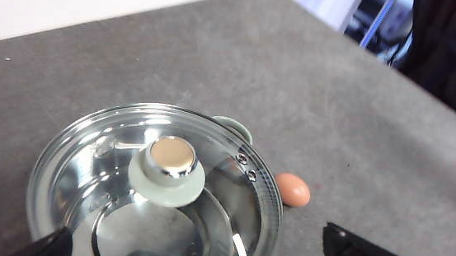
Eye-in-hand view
> Would pushing the lid to the right, as seen from the camera, move it toward the egg @ (x=295, y=193)?
A) no
B) yes
B
> Suppose a cable pulls the egg @ (x=295, y=193) and the lid toward the lens at the same speed. Does the egg @ (x=295, y=193) arrive first?
A) no
B) yes
A
> Should a gripper that must stay clear of the lid avoid moving left from the egg @ (x=295, y=193), as seen by the camera?
A) no
B) yes
B
